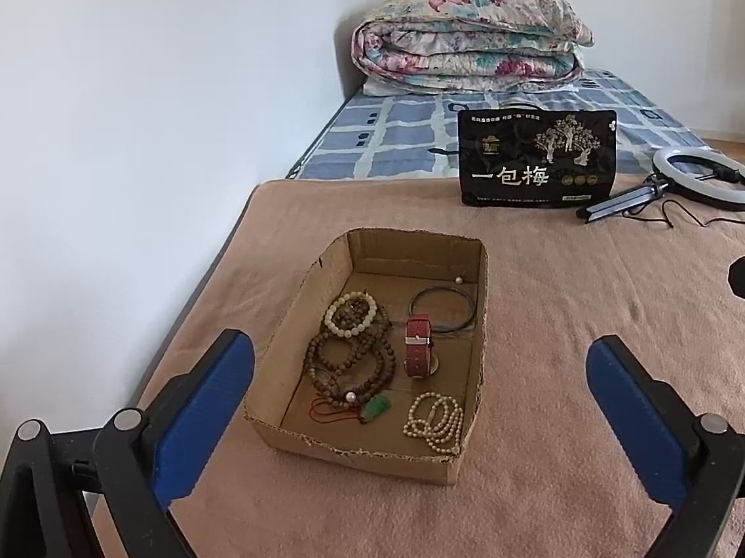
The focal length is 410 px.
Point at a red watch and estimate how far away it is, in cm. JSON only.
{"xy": [418, 345], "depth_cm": 32.6}
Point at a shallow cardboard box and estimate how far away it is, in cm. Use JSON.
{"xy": [379, 331], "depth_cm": 40.2}
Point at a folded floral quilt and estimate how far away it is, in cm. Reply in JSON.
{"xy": [471, 40], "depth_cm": 112.6}
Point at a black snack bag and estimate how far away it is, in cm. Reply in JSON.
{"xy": [538, 168], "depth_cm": 56.5}
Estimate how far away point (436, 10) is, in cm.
105.9
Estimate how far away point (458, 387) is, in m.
0.343
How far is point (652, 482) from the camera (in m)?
0.061
